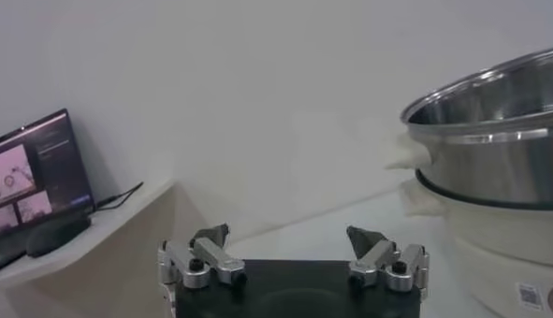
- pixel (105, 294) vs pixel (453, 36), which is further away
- pixel (105, 294)
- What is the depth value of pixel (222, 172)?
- 73.4 cm
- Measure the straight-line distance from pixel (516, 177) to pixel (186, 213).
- 68.7 cm
